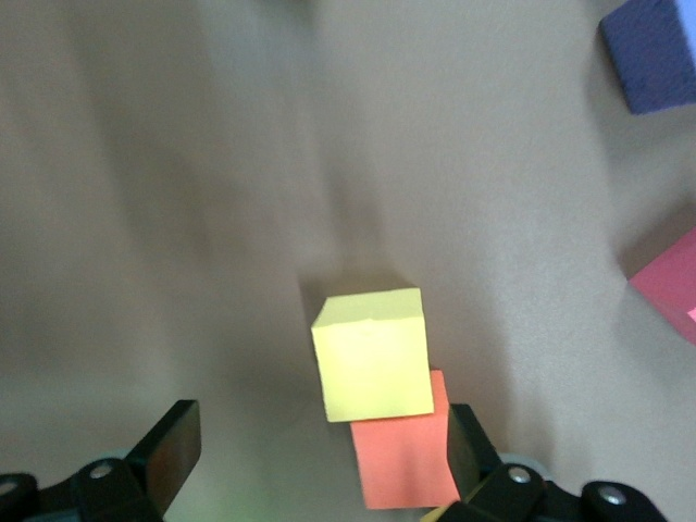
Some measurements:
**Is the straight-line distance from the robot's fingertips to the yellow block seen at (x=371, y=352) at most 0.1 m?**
yes

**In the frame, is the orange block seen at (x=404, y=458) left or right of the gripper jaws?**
right

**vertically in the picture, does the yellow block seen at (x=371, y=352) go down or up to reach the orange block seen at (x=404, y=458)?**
down

